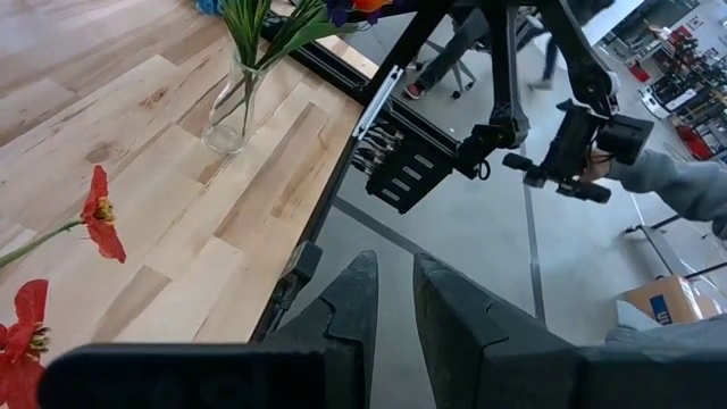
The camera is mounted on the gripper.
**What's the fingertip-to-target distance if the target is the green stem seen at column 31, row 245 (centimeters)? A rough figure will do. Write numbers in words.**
Forty centimetres

